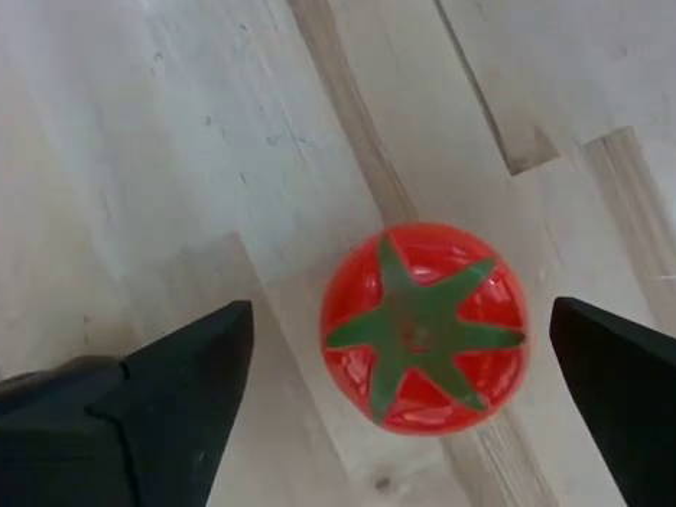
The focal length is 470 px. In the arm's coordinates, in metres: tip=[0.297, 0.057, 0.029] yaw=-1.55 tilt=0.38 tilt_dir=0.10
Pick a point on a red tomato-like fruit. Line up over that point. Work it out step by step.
Red tomato-like fruit: pixel (423, 327)
Where the gripper would land: (416, 325)
Offset right in the picture ≈ 0.001 m
Offset up in the picture ≈ 0.000 m
Picture right, in the arm's axes = (cos(yaw), sin(yaw)) = (cos(-1.55), sin(-1.55)) = (0.021, -1.000)
Picture up, in the arm's axes = (-sin(yaw), cos(yaw)) = (1.000, 0.021)
Move = offset right * picture right + offset up * picture up = 0.001 * (0.021, -1.000) + 0.000 * (1.000, 0.021) = (0.000, -0.001) m
New position = tip + move = (0.297, 0.057) + (0.000, -0.001) = (0.297, 0.056) m
Length of the move = sqrt(0.000^2 + (-0.001)^2) = 0.001 m
Lined up to begin with (within 0.02 m)? 0.001 < 0.02, so yes
